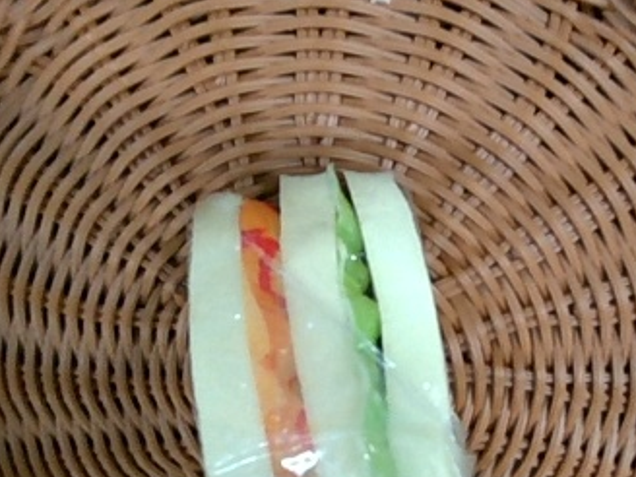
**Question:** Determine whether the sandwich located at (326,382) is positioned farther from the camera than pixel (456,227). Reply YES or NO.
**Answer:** NO

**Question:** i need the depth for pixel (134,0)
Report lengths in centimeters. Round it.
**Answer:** 19 centimeters

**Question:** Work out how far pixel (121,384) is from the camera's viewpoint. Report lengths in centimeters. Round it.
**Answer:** 20 centimeters

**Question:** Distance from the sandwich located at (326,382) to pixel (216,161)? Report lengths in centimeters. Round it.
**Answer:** 7 centimeters

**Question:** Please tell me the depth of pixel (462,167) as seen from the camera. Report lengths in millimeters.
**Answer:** 184 millimeters

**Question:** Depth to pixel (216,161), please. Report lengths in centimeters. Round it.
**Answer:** 19 centimeters

